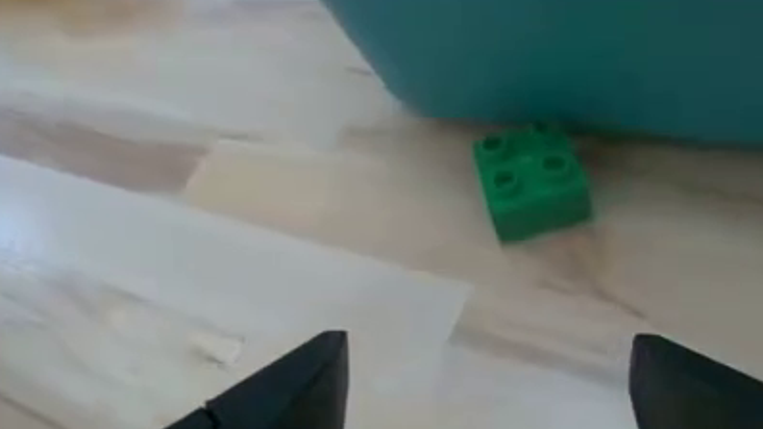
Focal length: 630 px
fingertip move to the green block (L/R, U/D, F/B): right by 0.021 m; up by 0.008 m; forward by 0.098 m
